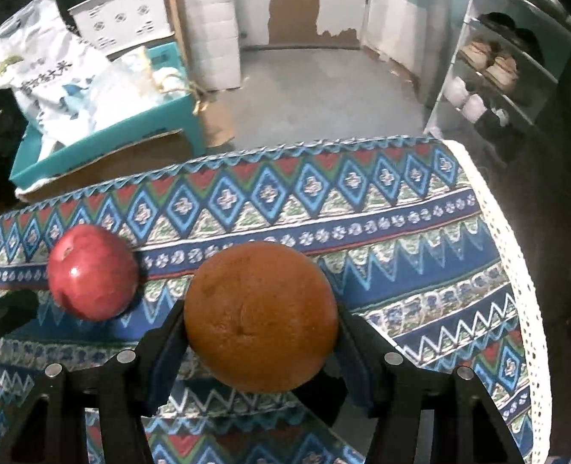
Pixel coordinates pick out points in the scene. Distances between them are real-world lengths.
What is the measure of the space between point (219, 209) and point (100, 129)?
0.855 feet

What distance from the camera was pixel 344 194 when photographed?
216 mm

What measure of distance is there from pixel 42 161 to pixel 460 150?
22.31 inches

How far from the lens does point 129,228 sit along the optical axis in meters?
0.19

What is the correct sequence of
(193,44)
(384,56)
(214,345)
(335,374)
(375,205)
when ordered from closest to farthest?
(214,345) < (335,374) < (375,205) < (193,44) < (384,56)

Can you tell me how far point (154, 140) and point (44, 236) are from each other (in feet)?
0.75

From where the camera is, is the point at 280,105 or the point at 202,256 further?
the point at 280,105

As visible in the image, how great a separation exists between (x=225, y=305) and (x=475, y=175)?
275 millimetres

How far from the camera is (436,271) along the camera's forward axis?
19.3cm

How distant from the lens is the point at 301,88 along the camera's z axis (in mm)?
985

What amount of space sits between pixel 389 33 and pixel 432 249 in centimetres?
150.0

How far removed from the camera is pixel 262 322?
0.277 ft

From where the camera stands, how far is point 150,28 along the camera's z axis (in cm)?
39.3

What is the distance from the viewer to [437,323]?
0.17 m

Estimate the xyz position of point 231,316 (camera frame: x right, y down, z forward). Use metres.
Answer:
(-0.018, 0.029, 0.085)

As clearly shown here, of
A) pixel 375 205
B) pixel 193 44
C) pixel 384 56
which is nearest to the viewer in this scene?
pixel 375 205

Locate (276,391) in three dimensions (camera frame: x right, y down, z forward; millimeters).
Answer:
(-2, 63, 90)

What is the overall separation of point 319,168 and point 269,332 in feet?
0.54

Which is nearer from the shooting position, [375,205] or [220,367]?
[220,367]

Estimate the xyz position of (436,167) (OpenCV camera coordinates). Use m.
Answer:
(0.150, -0.063, 0.224)

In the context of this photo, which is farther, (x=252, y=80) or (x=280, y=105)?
(x=252, y=80)

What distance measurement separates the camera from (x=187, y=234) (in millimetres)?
195

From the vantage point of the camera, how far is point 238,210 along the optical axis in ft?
0.68
